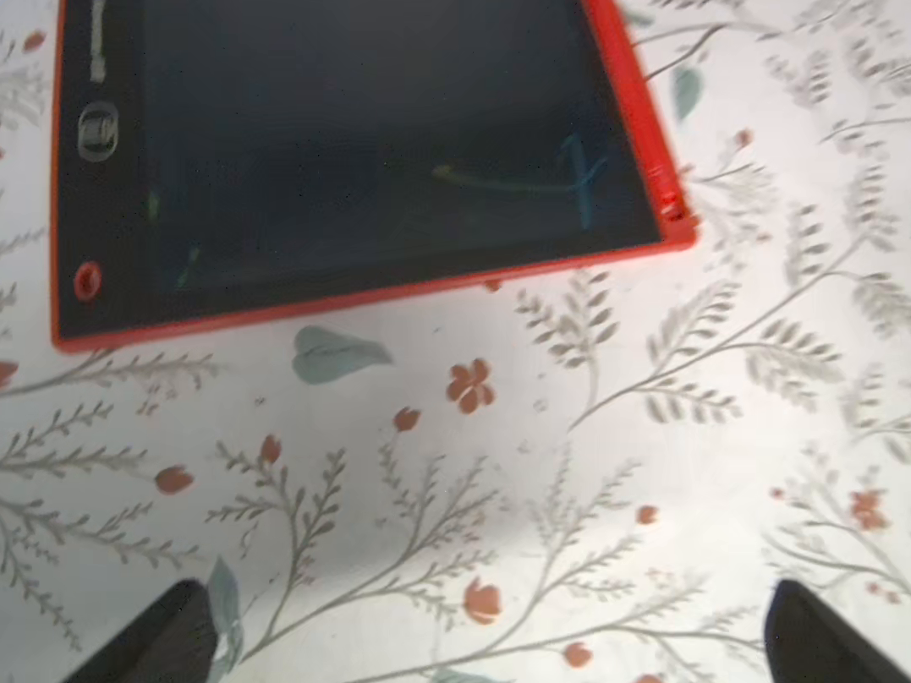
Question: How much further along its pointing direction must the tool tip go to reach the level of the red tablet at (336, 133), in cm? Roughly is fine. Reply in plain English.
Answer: The forward offset of the red tablet at (336, 133) from the gripper's fingertips along the gripper's axis is 15 cm.

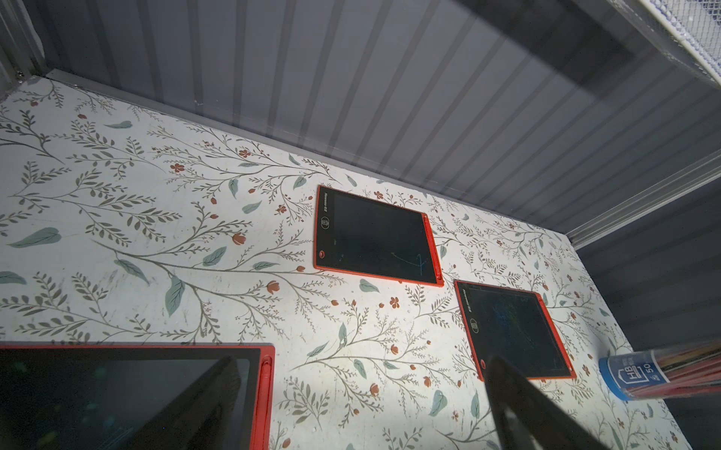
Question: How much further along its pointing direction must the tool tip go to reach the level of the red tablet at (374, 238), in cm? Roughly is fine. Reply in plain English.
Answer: The forward offset of the red tablet at (374, 238) from the gripper's fingertips along the gripper's axis is 30 cm.

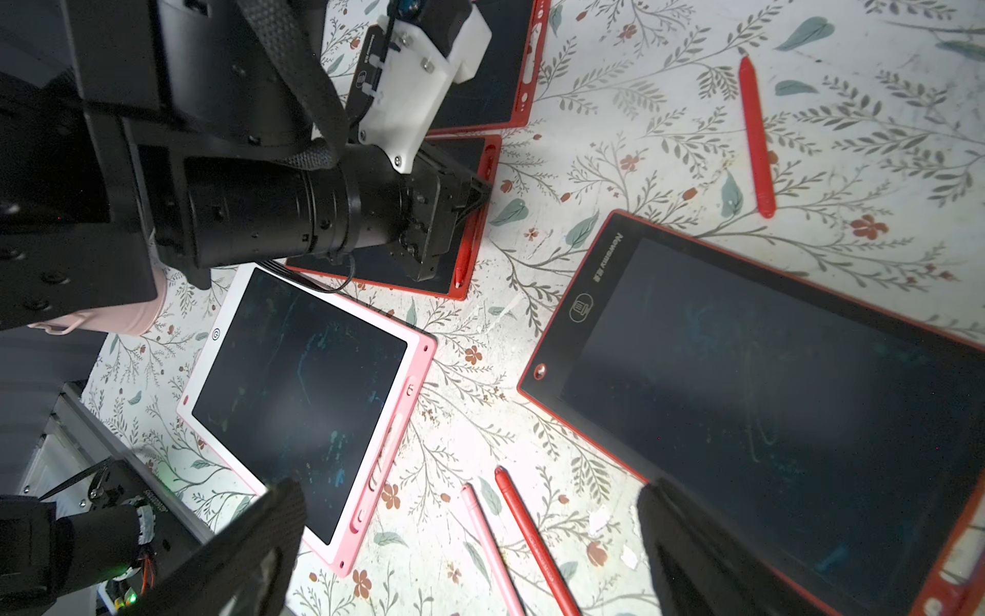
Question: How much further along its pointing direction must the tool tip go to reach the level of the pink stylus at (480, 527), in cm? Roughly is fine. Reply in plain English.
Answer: The forward offset of the pink stylus at (480, 527) from the gripper's fingertips along the gripper's axis is 9 cm.

